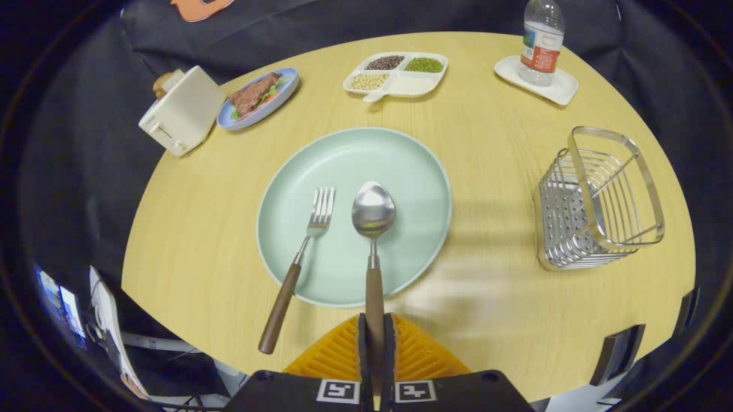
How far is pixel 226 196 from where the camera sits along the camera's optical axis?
32.8 cm

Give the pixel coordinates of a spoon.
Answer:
[373, 224]

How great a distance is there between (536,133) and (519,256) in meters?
0.18

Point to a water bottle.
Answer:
(542, 35)

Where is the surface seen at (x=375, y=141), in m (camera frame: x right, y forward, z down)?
(0.009, 0.269, -0.085)

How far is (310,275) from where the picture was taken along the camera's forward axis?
0.737 ft

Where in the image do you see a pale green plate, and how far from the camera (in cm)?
(416,175), 24.2 cm

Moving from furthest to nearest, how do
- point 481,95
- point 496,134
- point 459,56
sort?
1. point 459,56
2. point 481,95
3. point 496,134

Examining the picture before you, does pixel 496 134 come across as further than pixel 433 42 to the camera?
No

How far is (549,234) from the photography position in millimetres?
153

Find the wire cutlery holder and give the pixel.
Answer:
(597, 202)

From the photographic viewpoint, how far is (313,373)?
0.07 m

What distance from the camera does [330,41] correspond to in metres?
0.61

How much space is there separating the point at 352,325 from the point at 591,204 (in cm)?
16.0

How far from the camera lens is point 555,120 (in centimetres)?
23.6

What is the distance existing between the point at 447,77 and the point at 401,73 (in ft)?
0.25

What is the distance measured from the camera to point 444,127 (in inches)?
10.97

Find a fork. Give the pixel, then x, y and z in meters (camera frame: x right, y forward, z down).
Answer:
(307, 243), at (-0.061, 0.244, 0.044)

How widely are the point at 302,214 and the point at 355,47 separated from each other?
54.0cm

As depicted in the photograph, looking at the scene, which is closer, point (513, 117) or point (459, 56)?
point (513, 117)

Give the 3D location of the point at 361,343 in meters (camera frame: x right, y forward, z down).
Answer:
(-0.004, 0.098, 0.074)

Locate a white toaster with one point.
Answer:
[181,111]

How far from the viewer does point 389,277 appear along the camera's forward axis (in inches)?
7.83
